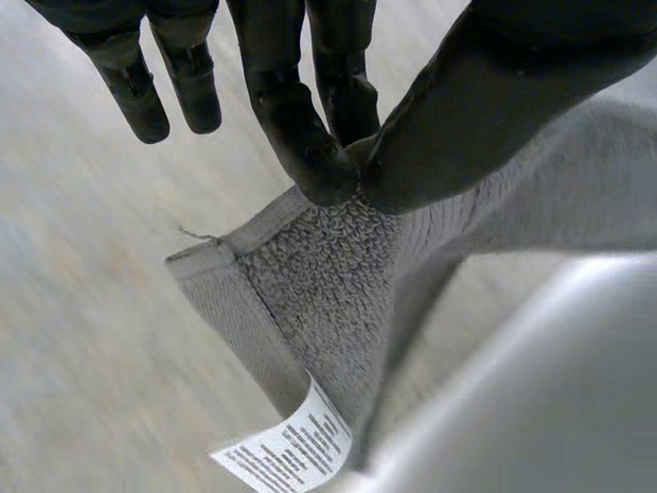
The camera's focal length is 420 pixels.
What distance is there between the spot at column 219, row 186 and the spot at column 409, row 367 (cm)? 37.8 centimeters.
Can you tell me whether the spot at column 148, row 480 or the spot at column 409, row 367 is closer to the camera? The spot at column 148, row 480.
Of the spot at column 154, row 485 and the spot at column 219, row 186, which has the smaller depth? The spot at column 154, row 485.
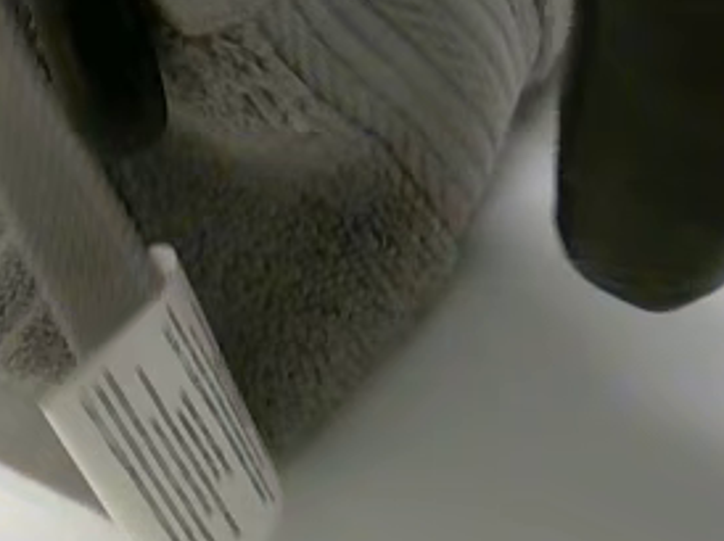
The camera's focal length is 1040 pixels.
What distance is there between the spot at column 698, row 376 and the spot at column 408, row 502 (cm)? 6.0 centimeters.
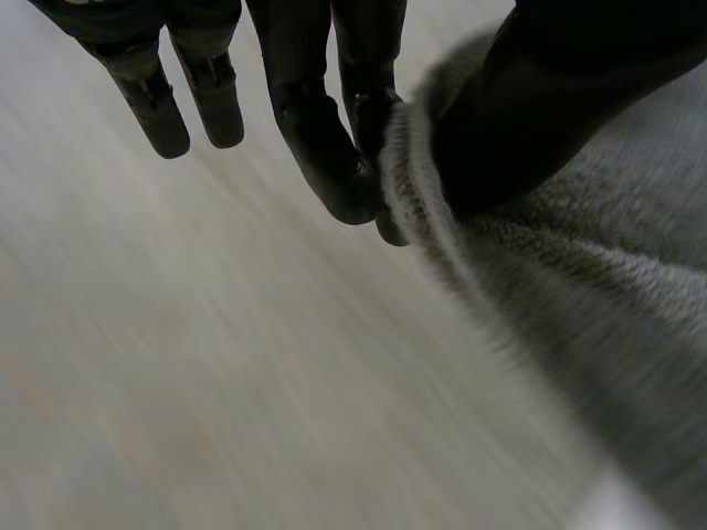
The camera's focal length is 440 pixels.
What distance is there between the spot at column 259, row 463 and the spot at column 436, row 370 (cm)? 24.5 centimeters.
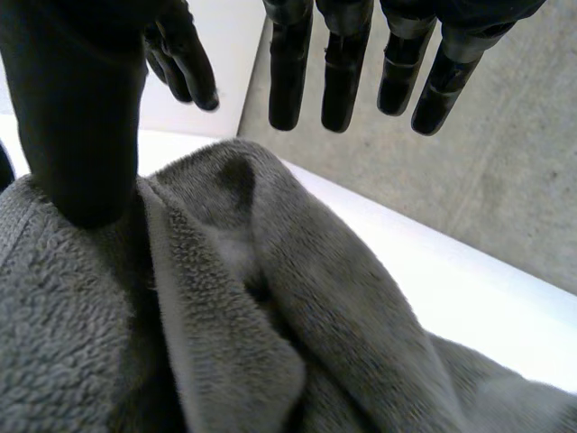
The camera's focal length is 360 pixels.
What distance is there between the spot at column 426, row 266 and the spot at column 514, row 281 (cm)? 14.3 centimeters.
